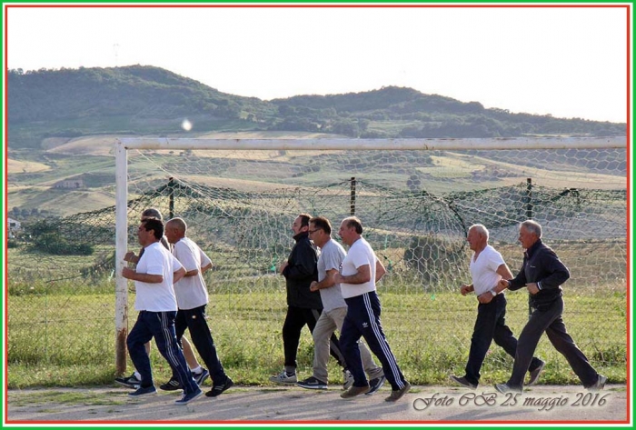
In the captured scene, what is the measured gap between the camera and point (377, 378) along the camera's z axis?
59.7ft

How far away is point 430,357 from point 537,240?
323cm

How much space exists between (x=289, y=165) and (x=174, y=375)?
31634 mm

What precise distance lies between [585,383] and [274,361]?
413cm

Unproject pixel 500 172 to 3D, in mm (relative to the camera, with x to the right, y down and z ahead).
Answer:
(5624, -1318, 56446)

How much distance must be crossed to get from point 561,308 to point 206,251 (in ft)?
18.3

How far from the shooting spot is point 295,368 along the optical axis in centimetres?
1946

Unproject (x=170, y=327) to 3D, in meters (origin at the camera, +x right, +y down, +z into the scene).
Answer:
(-1.38, 1.05, 17.07)

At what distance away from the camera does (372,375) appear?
18.3 meters

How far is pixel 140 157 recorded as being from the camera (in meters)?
23.7

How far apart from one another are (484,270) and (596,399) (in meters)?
1.64

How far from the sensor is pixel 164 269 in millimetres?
17007

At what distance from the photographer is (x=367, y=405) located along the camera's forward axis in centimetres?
1711

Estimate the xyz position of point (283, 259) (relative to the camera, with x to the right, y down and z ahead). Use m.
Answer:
(-0.42, 0.54, 21.99)

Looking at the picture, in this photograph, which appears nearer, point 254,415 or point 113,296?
point 254,415

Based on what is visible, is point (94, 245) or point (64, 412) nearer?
point (64, 412)

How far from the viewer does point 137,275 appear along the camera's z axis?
16793mm

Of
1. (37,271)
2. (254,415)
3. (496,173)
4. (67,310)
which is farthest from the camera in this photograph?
(496,173)

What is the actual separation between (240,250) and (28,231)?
398 cm

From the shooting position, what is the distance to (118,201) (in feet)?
65.6

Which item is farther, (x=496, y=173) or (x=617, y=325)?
(x=496, y=173)

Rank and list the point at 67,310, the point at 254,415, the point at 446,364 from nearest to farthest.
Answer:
the point at 254,415 < the point at 446,364 < the point at 67,310

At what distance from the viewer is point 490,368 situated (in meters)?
20.5
